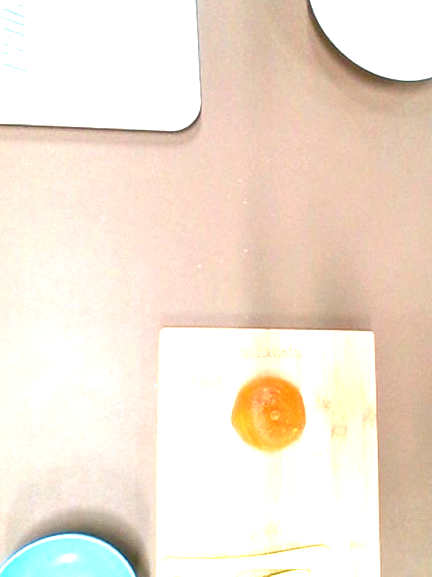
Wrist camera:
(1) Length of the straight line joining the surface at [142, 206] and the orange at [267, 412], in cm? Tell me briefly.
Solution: The distance is about 25.9 cm.
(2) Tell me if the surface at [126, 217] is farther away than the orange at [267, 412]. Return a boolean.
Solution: true
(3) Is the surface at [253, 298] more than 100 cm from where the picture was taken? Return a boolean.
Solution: false
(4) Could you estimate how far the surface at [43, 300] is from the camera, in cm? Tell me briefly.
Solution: Around 55.5 cm.
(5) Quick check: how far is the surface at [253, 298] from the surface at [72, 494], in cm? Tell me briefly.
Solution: About 27.3 cm apart.
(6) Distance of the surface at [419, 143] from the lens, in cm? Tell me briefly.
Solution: Roughly 64.9 cm.
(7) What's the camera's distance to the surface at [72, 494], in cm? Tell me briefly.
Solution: Roughly 52.3 cm from the viewpoint.
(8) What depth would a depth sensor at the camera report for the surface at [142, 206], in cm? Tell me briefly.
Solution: 58.6 cm, roughly.
